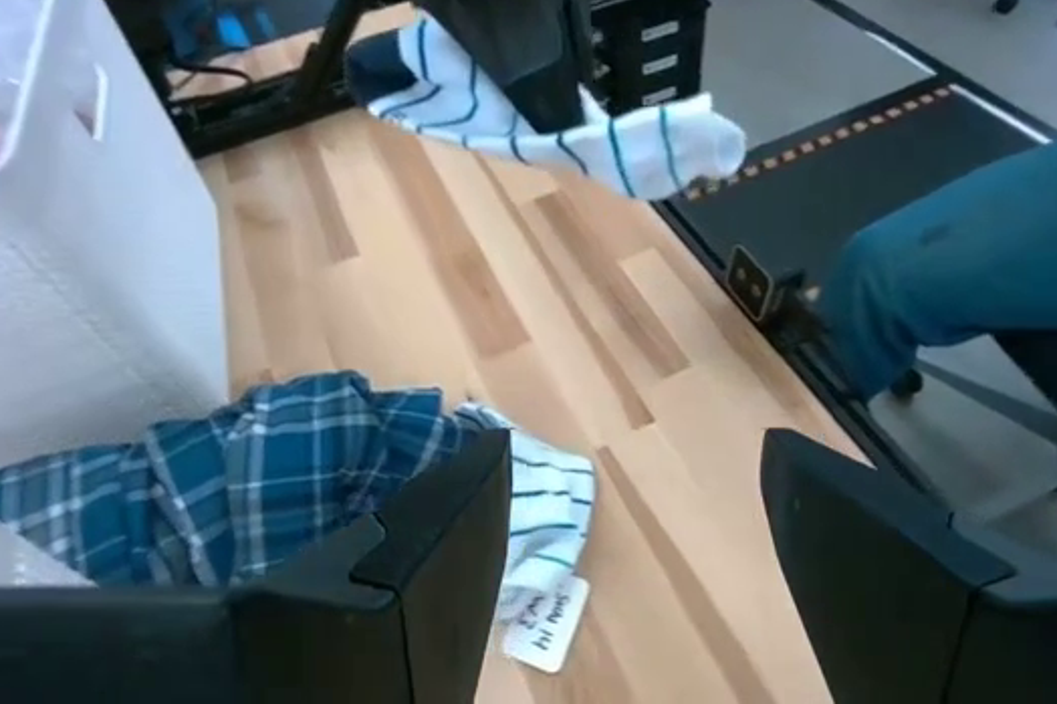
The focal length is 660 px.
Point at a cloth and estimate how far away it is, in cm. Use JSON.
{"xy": [420, 85], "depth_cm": 25.2}
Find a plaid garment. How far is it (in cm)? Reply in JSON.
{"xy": [182, 509], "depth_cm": 29.1}
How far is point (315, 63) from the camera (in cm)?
63.2
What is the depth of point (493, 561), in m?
0.090
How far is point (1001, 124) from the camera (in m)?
1.771
